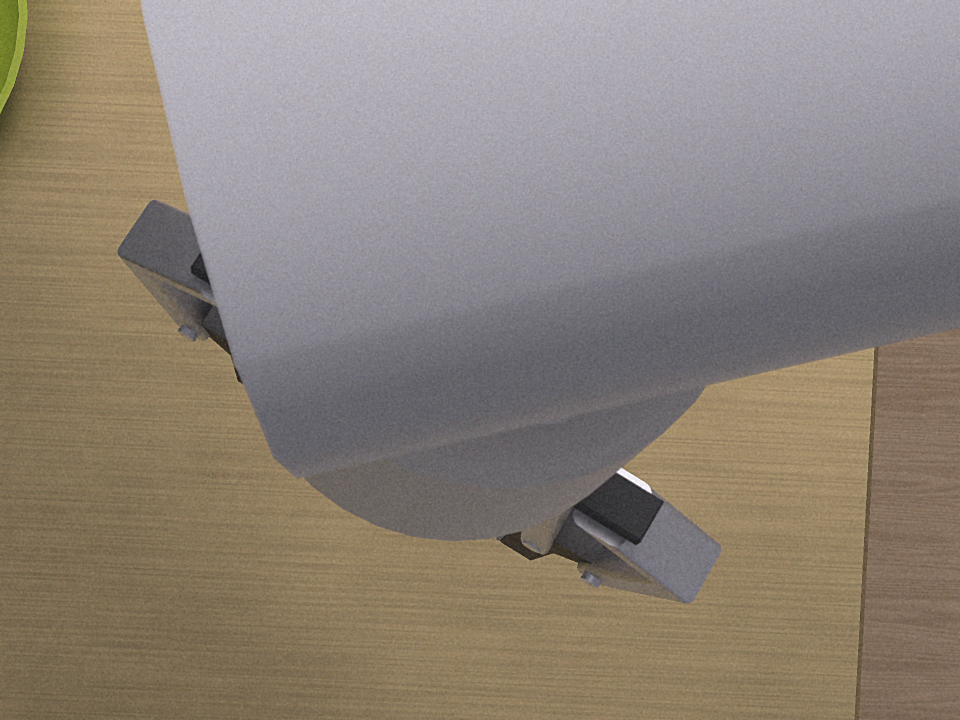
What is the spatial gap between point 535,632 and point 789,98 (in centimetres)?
56.9

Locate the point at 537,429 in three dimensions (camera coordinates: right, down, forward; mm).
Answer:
(8, 10, 283)

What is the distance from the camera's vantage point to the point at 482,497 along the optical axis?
0.293m

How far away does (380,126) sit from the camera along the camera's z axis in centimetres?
18.4

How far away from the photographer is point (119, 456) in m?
0.737

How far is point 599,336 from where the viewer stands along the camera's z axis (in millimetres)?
199

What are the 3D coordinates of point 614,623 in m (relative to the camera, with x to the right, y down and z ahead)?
(0.049, 0.097, 0.740)

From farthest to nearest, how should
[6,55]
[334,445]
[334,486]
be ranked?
[6,55] > [334,486] > [334,445]

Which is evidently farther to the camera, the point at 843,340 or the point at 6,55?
the point at 6,55

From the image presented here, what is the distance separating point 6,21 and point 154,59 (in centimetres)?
55.2

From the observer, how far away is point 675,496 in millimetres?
738

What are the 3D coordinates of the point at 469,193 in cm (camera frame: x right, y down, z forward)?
(-0.1, -1.5, 18.6)

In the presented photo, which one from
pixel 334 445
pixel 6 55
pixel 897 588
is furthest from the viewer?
pixel 897 588

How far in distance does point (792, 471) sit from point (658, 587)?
33.3 cm

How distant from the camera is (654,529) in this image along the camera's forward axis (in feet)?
1.336

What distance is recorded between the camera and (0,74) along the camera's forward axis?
0.708 m

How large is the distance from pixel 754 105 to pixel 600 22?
1.6 cm

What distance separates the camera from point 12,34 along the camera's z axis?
70.5 centimetres

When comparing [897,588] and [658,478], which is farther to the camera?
[897,588]

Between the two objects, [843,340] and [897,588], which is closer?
[843,340]

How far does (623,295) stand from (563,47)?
0.084 feet

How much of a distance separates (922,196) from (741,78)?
22 millimetres

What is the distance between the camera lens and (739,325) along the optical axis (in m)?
0.201
